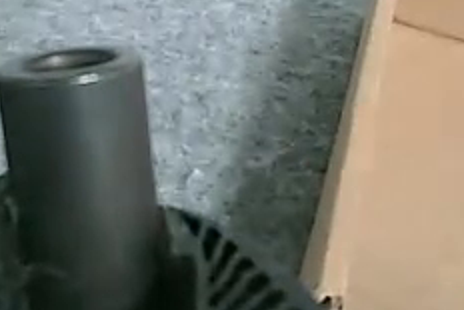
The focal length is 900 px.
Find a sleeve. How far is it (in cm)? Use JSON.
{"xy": [73, 165], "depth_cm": 10.3}
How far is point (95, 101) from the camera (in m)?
0.102
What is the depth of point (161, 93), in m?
0.279
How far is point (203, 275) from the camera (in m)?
0.105
